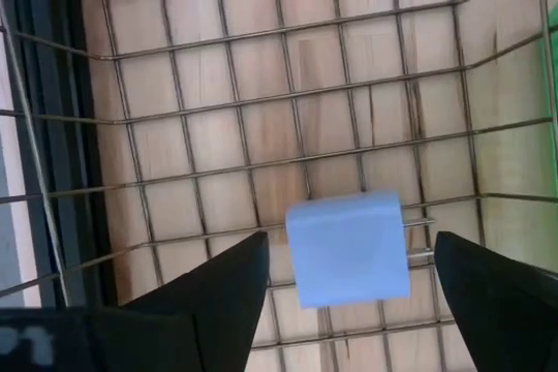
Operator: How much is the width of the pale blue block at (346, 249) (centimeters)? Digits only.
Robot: 4.4
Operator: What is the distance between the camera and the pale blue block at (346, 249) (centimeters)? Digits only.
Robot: 12.8
